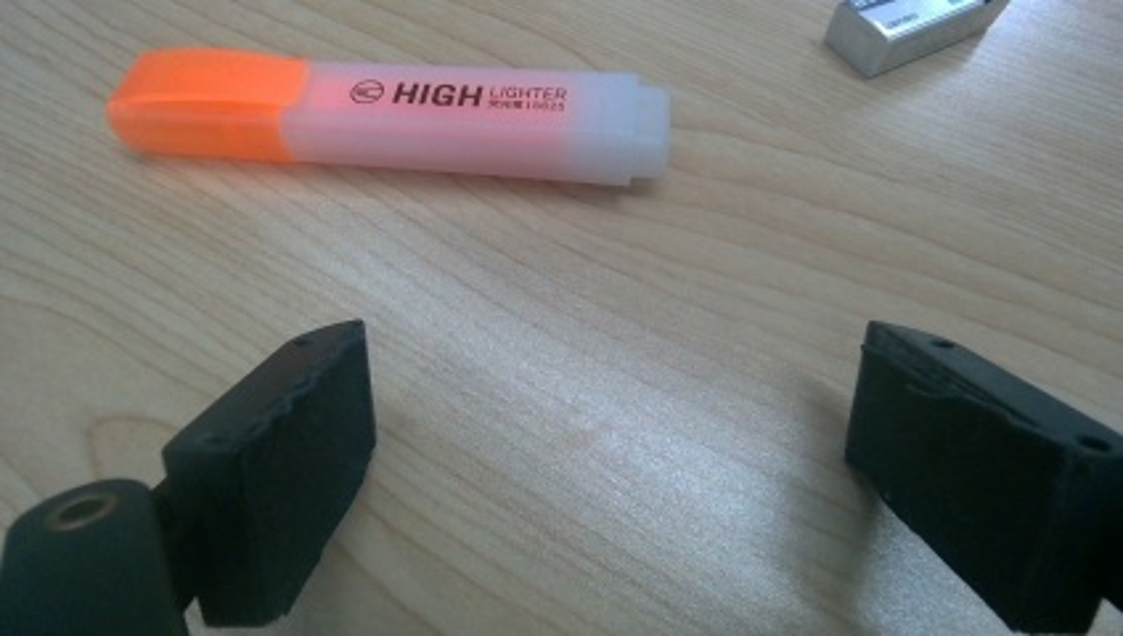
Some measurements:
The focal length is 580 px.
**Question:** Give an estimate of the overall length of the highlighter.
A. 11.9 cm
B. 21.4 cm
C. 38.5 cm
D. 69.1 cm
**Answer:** A

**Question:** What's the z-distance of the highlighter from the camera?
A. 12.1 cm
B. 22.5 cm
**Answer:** A

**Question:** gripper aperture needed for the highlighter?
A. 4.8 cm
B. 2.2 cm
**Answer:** B

